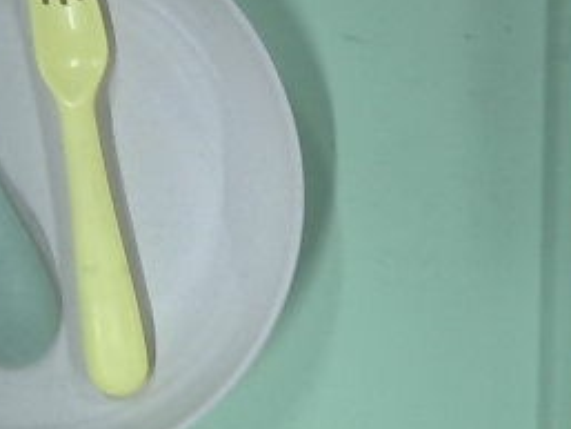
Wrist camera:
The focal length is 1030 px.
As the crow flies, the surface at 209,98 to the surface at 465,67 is 9.1 centimetres.
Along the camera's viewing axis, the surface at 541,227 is 37.5 centimetres out.
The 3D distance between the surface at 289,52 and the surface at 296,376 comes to 11.6 centimetres.
